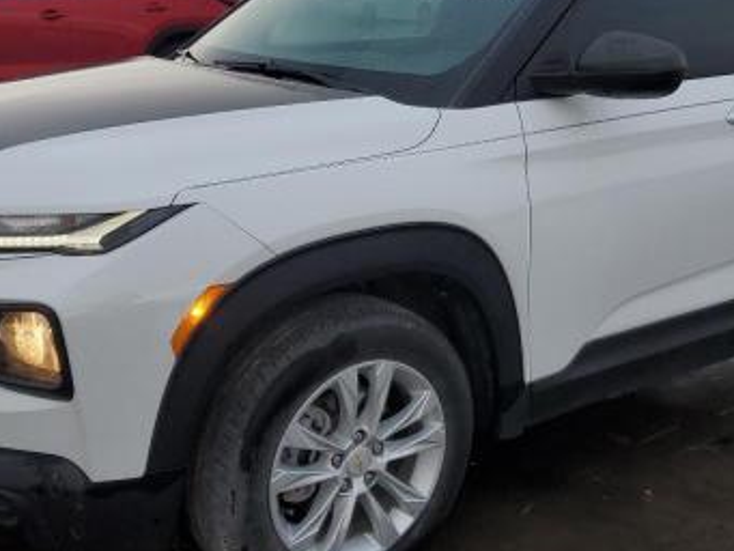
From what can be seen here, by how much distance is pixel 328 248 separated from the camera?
2735 millimetres

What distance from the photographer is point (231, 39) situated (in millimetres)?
3917

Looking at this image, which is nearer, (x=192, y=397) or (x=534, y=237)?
(x=192, y=397)

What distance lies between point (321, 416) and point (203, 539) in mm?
404

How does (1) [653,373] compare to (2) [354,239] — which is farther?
(1) [653,373]

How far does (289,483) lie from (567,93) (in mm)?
1242

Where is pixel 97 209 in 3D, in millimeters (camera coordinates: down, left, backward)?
(-139, 567, -2513)

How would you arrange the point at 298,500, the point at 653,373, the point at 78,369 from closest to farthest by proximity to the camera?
1. the point at 78,369
2. the point at 298,500
3. the point at 653,373

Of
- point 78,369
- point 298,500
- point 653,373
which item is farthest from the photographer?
point 653,373

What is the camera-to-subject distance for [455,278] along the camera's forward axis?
2955mm

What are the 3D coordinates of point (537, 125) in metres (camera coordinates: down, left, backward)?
(-0.40, -0.45, -3.08)

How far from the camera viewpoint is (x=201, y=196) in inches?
101

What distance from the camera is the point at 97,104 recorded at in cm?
309

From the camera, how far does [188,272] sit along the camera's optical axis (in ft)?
8.30

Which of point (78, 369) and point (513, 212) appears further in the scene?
point (513, 212)

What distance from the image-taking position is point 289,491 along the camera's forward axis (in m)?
2.89

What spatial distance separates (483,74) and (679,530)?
1462 mm

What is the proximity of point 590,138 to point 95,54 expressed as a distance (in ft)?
25.6

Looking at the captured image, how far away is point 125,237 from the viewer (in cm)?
251

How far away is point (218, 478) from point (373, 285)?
63cm

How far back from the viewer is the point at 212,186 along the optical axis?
260 cm

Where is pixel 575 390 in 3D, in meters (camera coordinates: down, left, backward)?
(0.33, -0.60, -3.34)

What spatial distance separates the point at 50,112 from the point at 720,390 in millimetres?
2827
